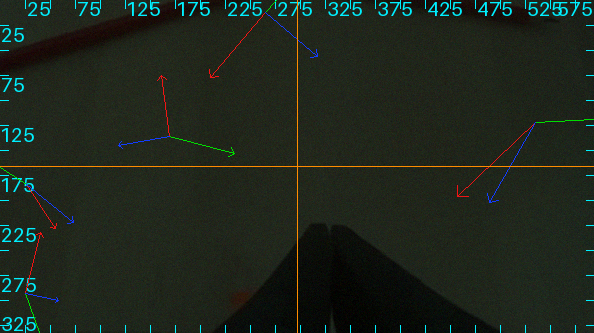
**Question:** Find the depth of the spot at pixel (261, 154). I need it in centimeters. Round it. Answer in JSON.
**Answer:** {"value_cm": 19}

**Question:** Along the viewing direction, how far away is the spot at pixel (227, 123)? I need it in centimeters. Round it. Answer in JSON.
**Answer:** {"value_cm": 19}

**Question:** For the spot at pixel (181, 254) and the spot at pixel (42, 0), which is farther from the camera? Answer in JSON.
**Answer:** {"value": "spot at pixel (42, 0)"}

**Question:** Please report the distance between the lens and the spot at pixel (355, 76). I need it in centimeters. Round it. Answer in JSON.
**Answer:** {"value_cm": 21}

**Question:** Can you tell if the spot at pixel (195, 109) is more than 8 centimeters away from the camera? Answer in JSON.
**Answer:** {"value": true}

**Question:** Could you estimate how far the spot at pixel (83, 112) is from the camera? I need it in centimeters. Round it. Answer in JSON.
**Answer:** {"value_cm": 19}

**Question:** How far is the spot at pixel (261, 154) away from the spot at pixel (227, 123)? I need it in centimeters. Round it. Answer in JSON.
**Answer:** {"value_cm": 2}

